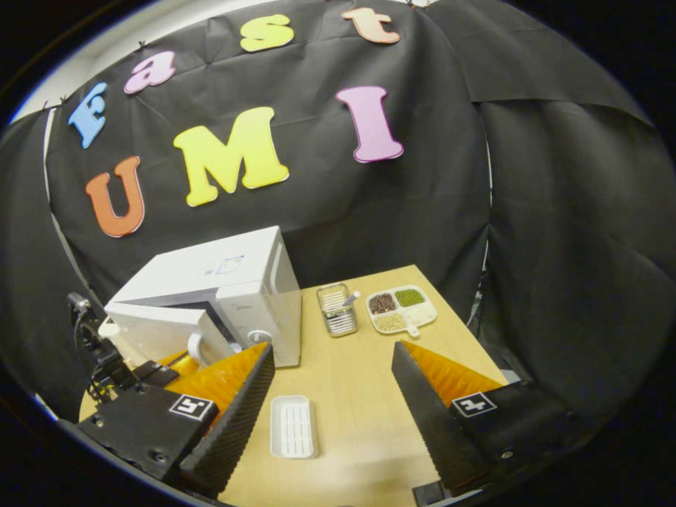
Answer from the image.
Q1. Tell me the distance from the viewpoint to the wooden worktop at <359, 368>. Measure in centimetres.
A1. It's roughly 43.7 centimeters from the lens.

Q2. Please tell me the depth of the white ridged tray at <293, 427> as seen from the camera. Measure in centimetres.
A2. About 30.9 centimeters.

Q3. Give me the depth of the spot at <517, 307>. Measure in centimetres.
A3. Depth: 76.1 centimeters.

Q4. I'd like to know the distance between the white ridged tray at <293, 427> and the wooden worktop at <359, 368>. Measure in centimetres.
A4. Somewhere around 19.3 centimeters.

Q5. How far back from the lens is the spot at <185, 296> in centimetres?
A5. Around 37.0 centimeters.

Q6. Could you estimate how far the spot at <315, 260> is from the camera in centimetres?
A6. Approximately 84.1 centimeters.

